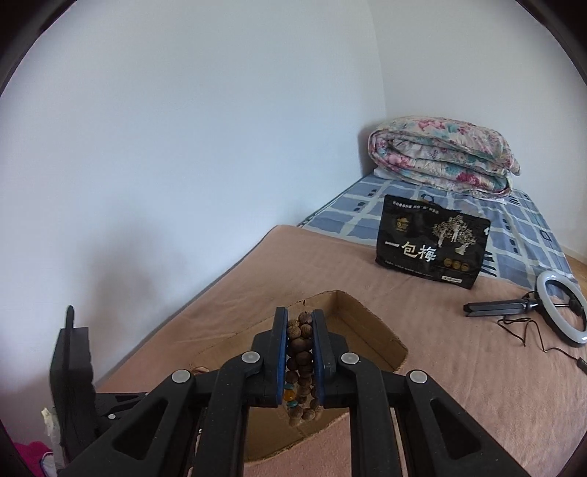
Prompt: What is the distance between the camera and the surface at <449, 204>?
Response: 72 cm.

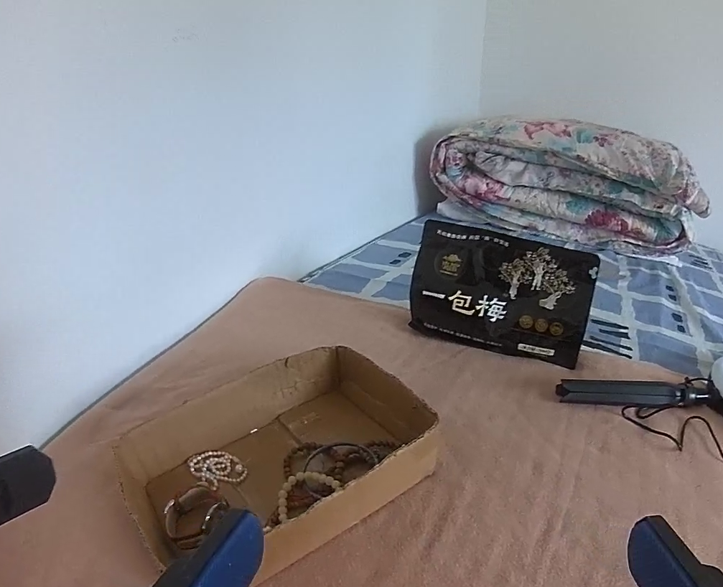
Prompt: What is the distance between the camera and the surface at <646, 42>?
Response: 112 cm.

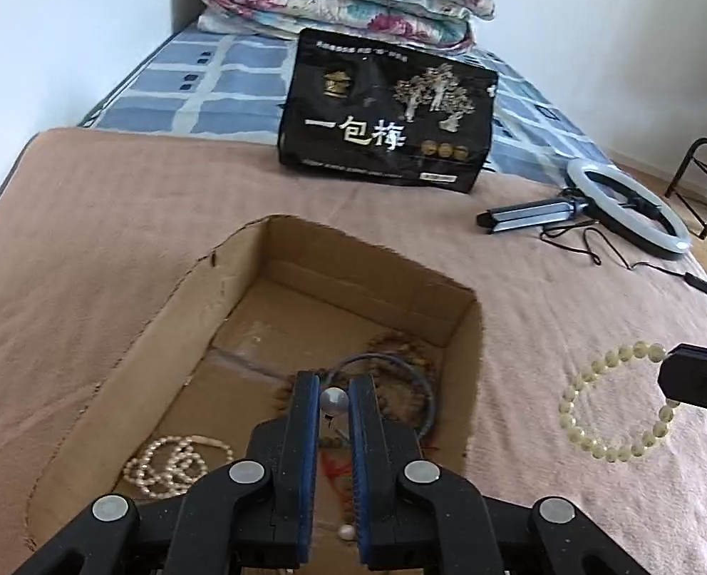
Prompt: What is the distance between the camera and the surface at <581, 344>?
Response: 37 cm.

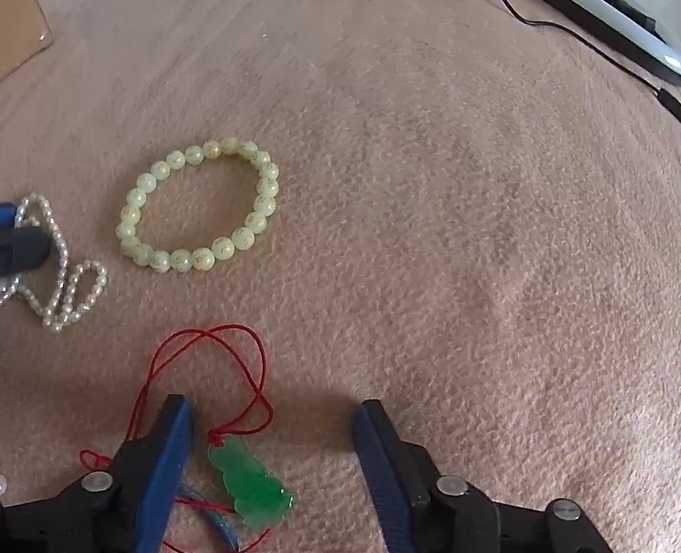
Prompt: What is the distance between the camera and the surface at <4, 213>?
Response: 13 cm.

